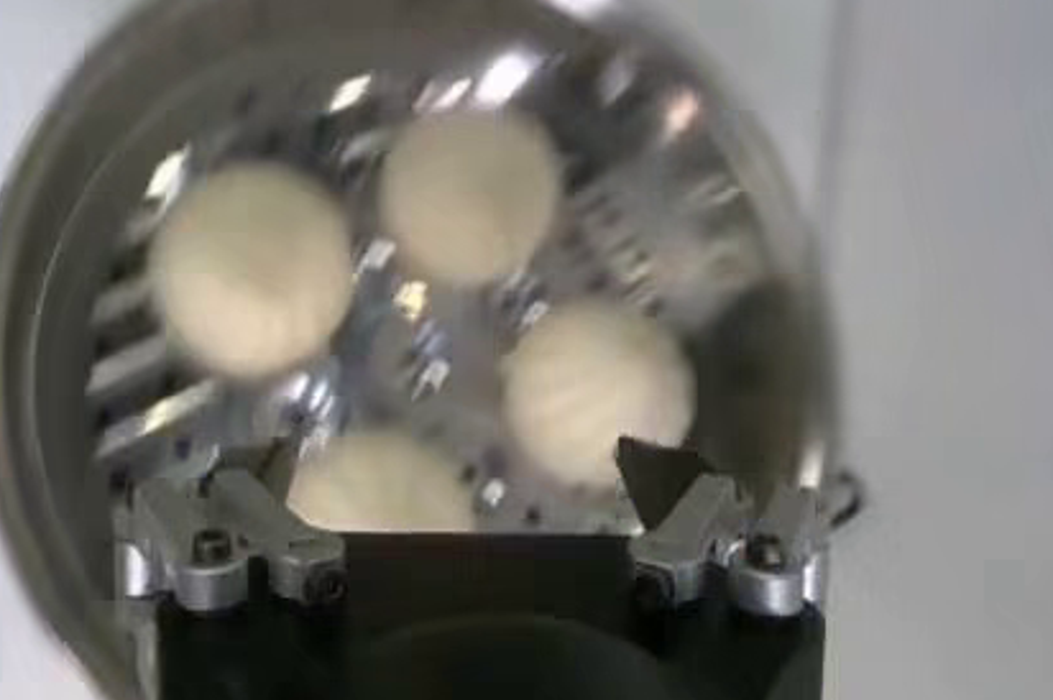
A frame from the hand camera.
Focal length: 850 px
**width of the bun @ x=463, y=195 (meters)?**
0.071

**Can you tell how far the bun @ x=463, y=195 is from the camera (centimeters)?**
33.2

